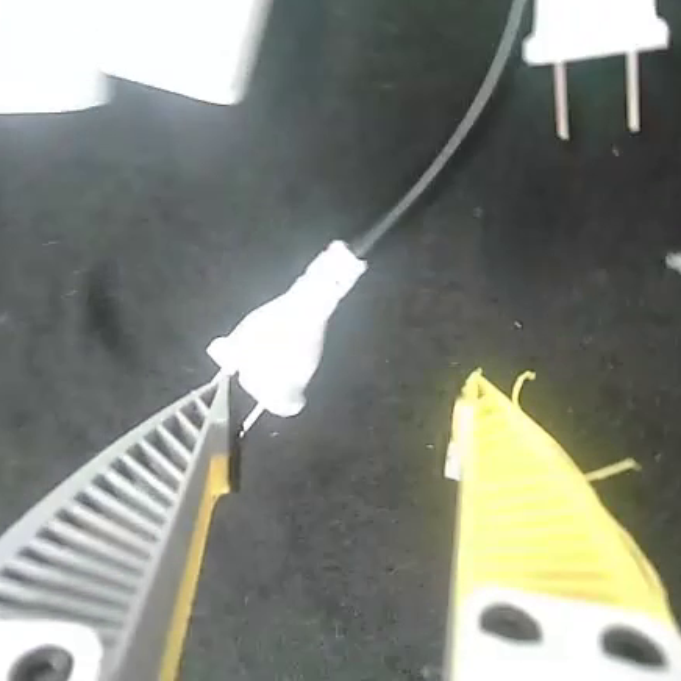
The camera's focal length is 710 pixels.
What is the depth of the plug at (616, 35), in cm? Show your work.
Real size ≈ 2.3 cm
Endpoints: (531, 35), (667, 35)
Size in pixels = 667 - 531 = 136 px
Depth = focal length * real size / size in pixels = 710 * 2.3 / 136 = 12.0 cm
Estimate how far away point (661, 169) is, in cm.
13.9
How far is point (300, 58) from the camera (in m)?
0.145
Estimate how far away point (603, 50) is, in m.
0.127
